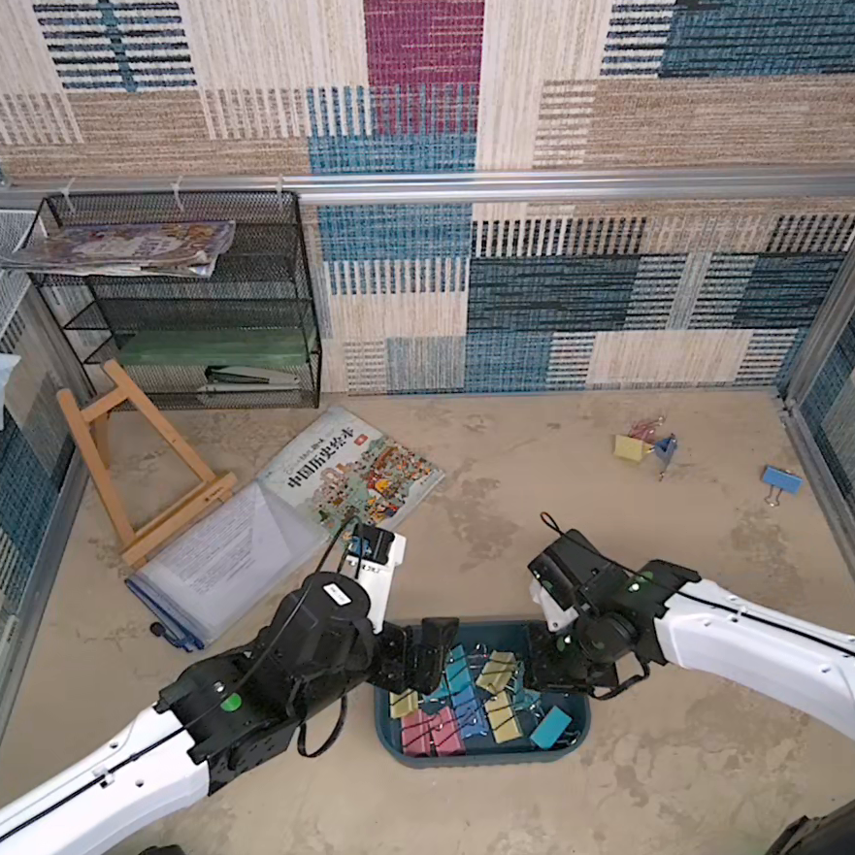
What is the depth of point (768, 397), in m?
1.24
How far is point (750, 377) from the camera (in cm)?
124.9
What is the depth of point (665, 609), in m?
0.60
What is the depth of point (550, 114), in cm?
90.2
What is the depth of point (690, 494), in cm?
110.7
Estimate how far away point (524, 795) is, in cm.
84.1
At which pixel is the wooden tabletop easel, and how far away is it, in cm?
(137, 550), 99.2 cm
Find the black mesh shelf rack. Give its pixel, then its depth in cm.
(240, 334), 110.5 cm
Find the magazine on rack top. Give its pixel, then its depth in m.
(191, 248), 0.885 m
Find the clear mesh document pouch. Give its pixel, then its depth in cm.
(206, 586), 100.5 cm
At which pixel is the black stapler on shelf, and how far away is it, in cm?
(217, 374), 112.4 cm
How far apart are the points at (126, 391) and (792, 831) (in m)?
0.88
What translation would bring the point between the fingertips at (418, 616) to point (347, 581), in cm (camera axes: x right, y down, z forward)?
-5.7, -6.2, -16.8
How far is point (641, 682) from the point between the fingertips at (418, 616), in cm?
22.4
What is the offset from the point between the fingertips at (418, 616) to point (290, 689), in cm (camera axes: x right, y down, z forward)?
-9.7, 1.3, -20.7
